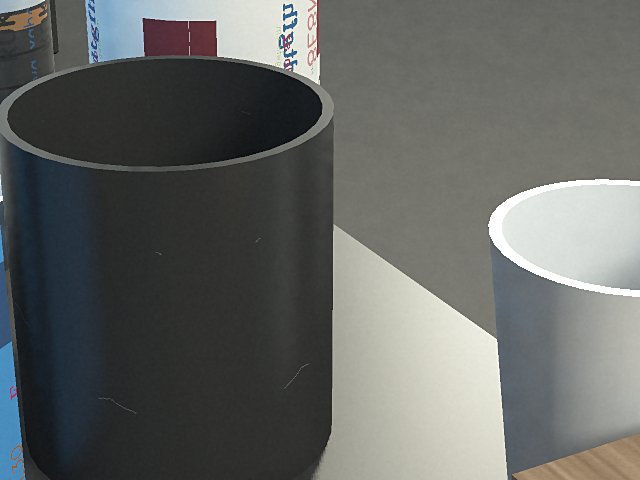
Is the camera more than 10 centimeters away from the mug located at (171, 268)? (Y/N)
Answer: Y
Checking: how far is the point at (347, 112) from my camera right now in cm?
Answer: 242.7 centimeters
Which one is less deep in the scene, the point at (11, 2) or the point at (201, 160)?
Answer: the point at (201, 160)
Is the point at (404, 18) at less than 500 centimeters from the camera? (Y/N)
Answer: Y
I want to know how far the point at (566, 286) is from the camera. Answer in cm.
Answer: 32.3 centimeters
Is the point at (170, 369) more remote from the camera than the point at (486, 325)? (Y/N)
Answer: N
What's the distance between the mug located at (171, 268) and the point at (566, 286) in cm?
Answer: 9.6 centimeters
